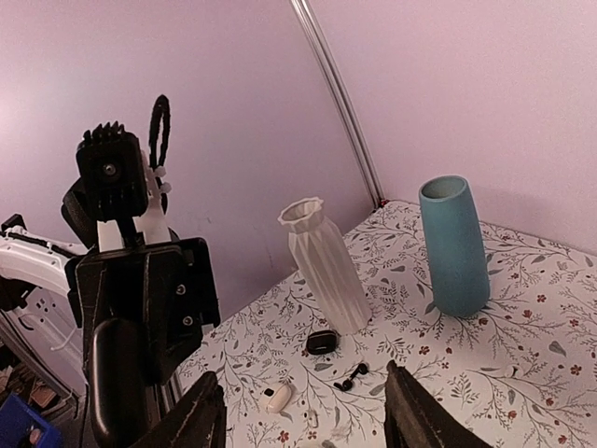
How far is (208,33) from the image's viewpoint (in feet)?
1.970

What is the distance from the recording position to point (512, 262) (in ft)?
1.602

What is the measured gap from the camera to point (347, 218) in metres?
0.895

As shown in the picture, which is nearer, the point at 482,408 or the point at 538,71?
the point at 482,408

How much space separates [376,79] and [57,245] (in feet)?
2.243

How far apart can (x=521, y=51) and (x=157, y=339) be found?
555 mm

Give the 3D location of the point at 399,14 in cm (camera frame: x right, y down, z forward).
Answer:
(19.0, -39.5, 49.8)

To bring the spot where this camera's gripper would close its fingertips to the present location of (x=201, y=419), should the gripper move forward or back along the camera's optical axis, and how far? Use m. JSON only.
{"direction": "back", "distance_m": 0.018}

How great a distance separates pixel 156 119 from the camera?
0.188 m

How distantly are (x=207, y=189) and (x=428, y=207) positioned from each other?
479mm

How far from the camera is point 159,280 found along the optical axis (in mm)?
154

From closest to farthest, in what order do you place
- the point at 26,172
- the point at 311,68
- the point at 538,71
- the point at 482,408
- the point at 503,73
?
the point at 482,408 → the point at 538,71 → the point at 503,73 → the point at 26,172 → the point at 311,68

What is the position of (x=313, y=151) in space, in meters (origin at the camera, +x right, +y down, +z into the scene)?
(0.035, -0.179, 0.797)

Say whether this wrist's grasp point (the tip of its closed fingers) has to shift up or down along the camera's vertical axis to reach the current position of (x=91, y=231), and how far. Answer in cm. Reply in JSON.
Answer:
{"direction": "up", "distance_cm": 4.5}

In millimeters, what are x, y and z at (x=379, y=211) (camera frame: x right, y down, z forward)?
(215, -29, 846)

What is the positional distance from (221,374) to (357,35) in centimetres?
76.9

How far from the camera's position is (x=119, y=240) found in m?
0.189

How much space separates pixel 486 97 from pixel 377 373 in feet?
1.617

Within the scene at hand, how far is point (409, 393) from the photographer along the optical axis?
2.93 inches

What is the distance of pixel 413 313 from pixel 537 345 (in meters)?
0.220

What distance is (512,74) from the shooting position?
390 millimetres

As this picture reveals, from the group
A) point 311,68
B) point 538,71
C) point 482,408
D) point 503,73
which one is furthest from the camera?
point 311,68

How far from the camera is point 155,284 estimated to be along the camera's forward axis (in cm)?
15.1

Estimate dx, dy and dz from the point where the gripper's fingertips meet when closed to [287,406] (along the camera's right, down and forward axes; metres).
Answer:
(-0.021, 0.239, 0.353)

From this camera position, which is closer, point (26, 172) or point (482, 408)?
point (482, 408)

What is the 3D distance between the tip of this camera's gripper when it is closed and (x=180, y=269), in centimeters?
10.5
